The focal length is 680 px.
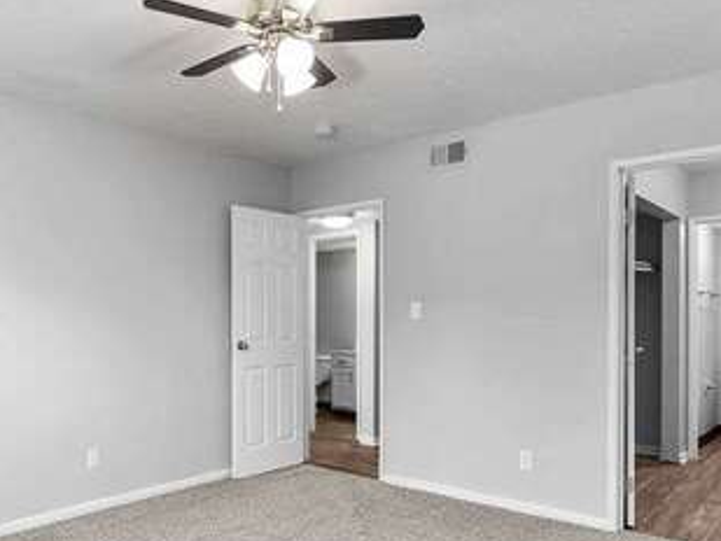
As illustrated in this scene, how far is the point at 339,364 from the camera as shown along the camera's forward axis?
26.6 feet

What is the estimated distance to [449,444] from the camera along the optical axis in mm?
4609

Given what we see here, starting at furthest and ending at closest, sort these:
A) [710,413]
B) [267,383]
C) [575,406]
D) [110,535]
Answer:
[710,413] → [267,383] → [575,406] → [110,535]

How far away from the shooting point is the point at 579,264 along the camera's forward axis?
4.22 metres

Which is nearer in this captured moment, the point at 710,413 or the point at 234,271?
the point at 234,271

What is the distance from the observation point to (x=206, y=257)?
15.7 feet

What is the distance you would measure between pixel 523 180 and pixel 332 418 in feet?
14.0

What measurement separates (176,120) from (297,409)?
2.48 metres

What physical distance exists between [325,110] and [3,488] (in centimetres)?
288

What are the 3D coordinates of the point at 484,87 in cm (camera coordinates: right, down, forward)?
(64, -98, 391)

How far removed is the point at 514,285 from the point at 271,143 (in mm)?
1903

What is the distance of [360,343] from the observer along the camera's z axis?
6618 millimetres

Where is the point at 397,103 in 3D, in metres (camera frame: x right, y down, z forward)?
(0.19, -0.96, 4.10)

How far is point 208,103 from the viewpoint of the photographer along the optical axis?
392cm

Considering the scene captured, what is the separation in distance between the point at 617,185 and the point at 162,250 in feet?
9.16

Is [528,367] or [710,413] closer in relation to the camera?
[528,367]

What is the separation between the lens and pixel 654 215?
590 centimetres

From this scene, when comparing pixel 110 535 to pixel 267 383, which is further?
pixel 267 383

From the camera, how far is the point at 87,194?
3973mm

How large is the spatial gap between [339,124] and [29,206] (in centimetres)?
199

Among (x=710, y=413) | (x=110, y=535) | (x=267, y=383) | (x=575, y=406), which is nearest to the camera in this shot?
(x=110, y=535)

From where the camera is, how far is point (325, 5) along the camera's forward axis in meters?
2.76

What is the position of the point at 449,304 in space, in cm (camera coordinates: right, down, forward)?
(56, 23, 468)
